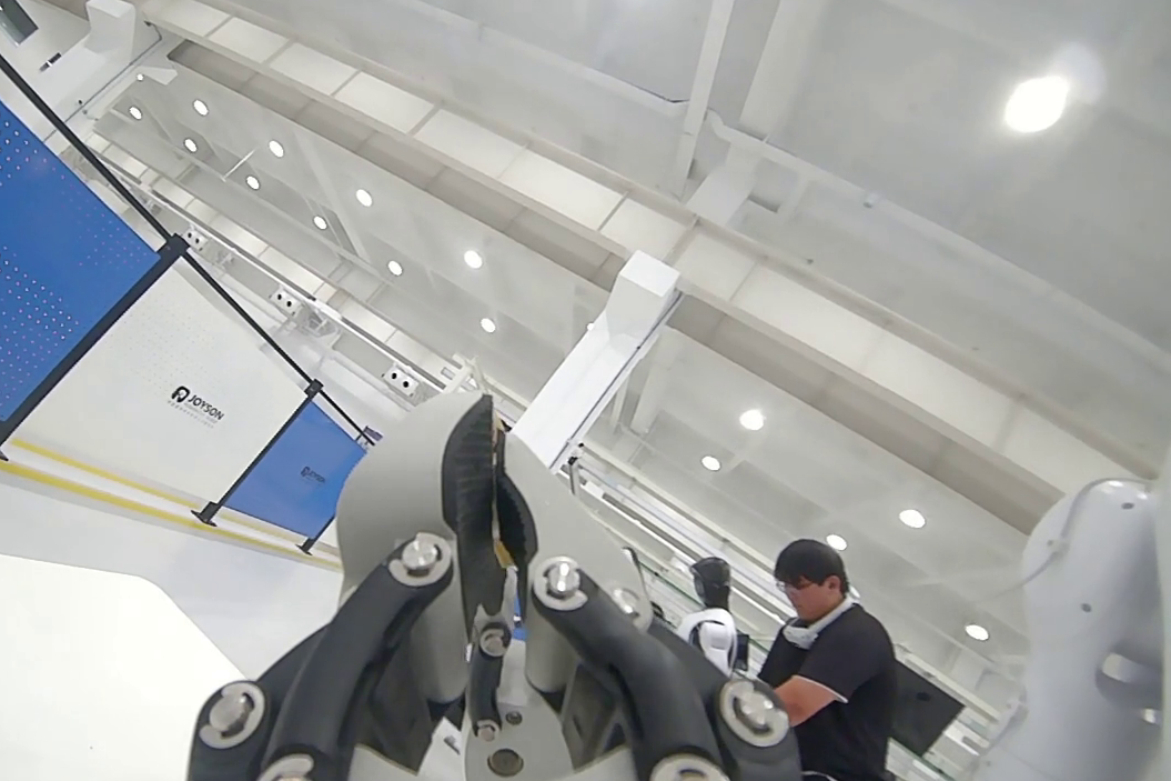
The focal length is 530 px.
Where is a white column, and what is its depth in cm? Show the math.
Position in the image: (631, 322)
Endpoints: (577, 344), (626, 378)
Apparent size = √((626 - 577)² + (378 - 344)²) = 60 px
Physical size ≈ 77.8 cm
Distance from the camera = focal length · physical size / apparent size = 530 · 77.8 / 60 = 687.2 cm
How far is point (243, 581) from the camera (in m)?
2.850
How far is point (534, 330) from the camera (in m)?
8.577
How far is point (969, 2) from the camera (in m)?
4.279
